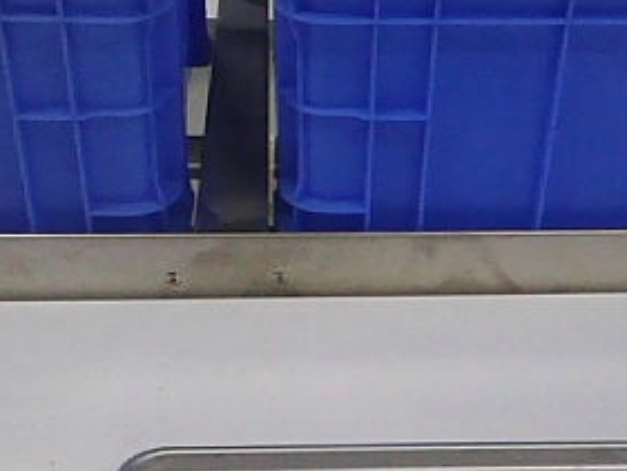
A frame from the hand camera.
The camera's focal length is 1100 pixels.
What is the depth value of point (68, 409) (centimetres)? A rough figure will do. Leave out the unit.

49

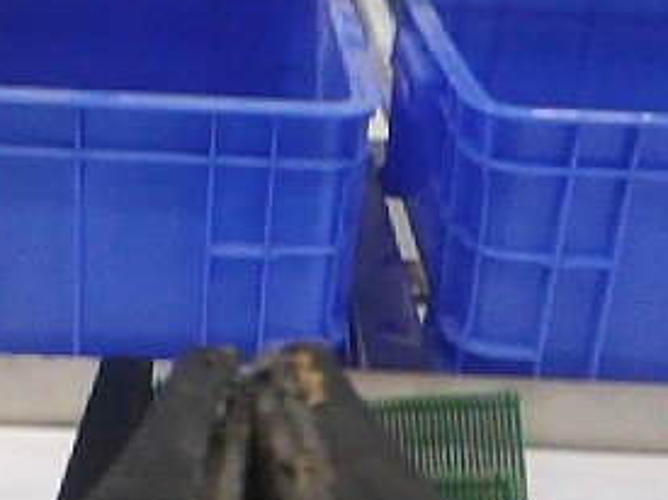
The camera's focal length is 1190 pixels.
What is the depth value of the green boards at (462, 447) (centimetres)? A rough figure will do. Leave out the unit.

44

